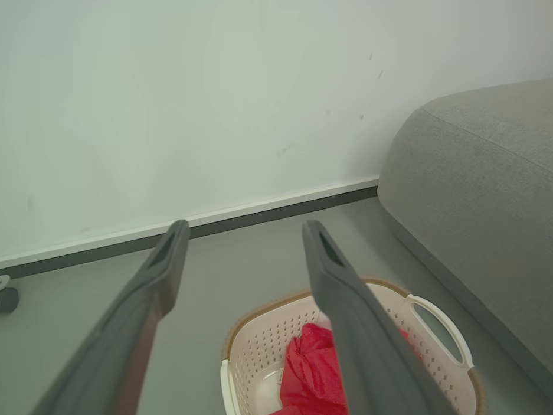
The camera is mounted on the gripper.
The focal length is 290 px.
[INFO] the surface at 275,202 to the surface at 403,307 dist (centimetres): 38.1
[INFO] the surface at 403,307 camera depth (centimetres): 44.5
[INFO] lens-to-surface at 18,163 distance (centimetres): 48.3
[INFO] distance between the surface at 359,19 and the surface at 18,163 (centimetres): 71.2
